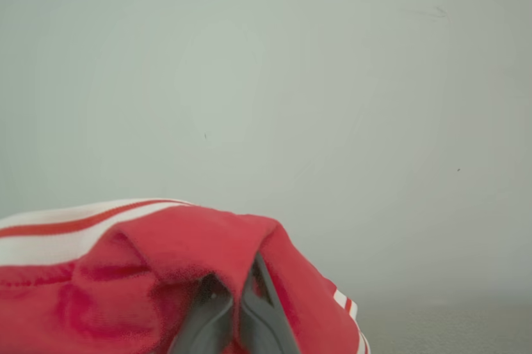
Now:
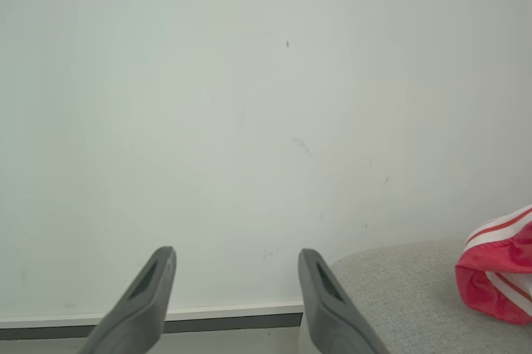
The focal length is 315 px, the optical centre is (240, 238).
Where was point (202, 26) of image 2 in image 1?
[153, 127]
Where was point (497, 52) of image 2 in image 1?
[387, 169]
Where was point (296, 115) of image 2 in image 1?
[226, 202]
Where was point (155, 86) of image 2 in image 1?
[110, 167]
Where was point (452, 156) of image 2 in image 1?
[354, 245]
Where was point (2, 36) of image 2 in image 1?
out of view
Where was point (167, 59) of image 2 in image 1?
[122, 148]
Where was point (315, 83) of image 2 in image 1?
[243, 179]
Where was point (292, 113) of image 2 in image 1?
[223, 200]
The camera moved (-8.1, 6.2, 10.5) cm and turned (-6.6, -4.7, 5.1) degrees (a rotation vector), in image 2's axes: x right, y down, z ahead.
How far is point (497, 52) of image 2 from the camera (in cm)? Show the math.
Same point in image 1: (387, 169)
Lens distortion: too large to triangulate
Depth: about 47.8 cm
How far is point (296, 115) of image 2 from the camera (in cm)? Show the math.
Same point in image 1: (226, 202)
Lens distortion: small
Corrected for the turn = (226, 202) rotated by (6.6, 4.7, -5.1) degrees = (247, 165)
Disparity in y = 165 - 115 = 50 px
Pixels from centre = 165 - 238 = -73 px
Depth = (focal length * move down - pixels from centre * move ahead) / disparity = (315 * 6.2 - (-73) * 10.5) / 50 = (1953 - (-766.5)) / 50 = 2719.5 / 50 = 54.4 cm
